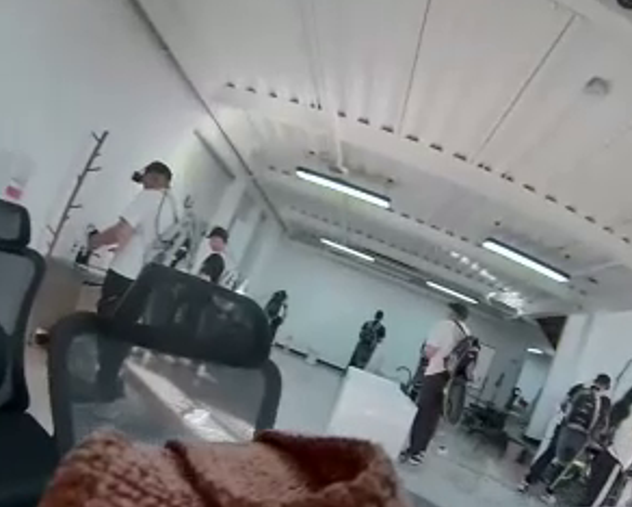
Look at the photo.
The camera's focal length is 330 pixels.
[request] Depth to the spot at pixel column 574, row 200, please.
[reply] Maybe 101.9 in.
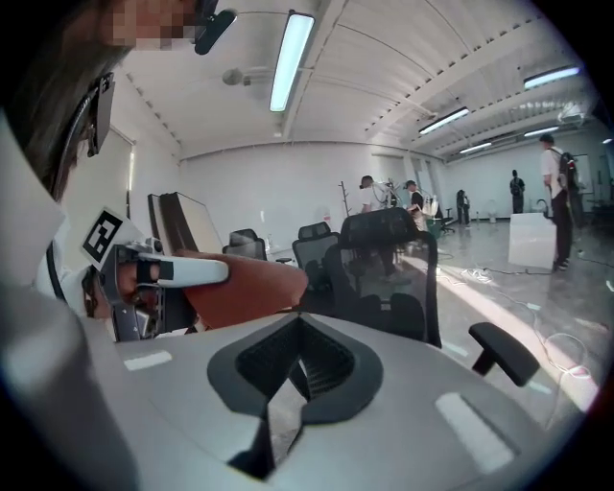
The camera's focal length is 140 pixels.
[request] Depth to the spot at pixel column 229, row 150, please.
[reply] Maybe 90.9 in.
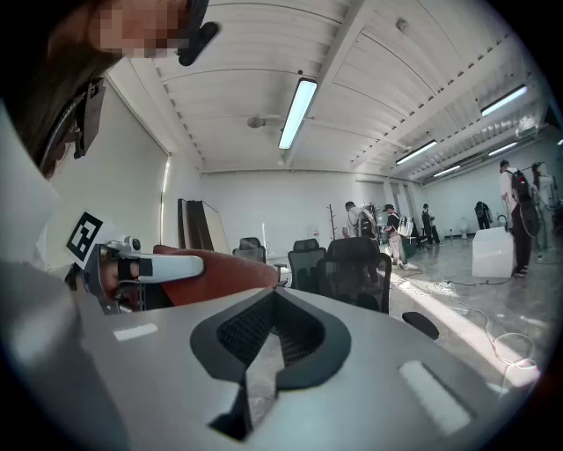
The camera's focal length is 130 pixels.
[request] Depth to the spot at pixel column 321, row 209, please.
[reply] Maybe 125.0 in.
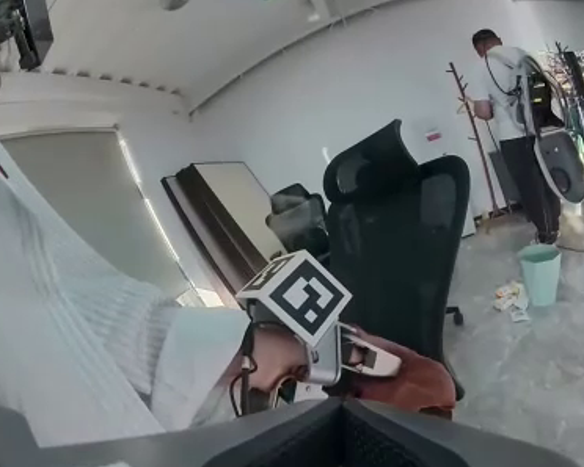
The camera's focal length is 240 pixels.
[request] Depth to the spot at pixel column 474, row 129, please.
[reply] Maybe 75.3 in.
